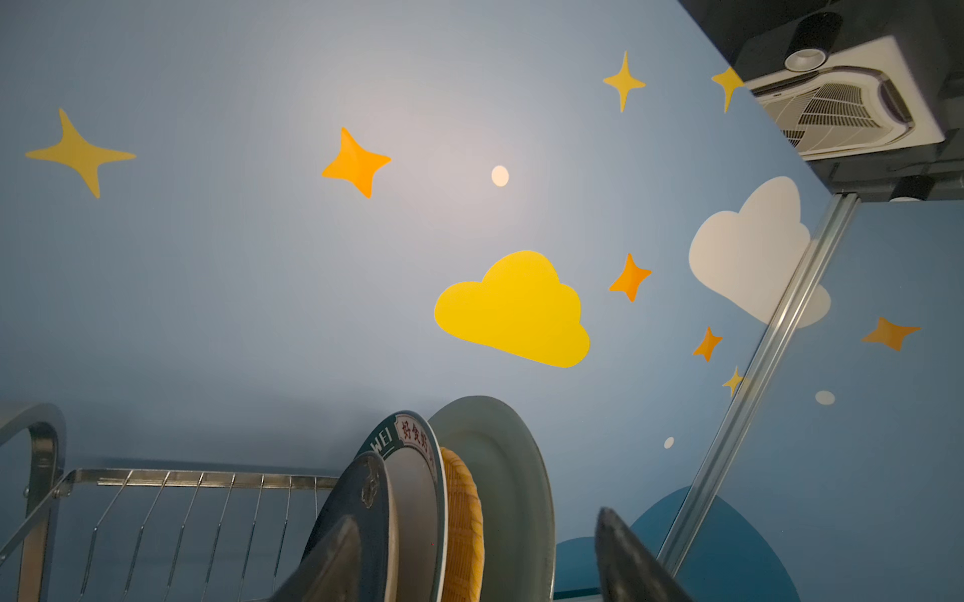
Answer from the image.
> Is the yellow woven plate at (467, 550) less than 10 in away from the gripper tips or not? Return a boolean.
True
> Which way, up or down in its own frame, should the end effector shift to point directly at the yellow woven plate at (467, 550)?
Down
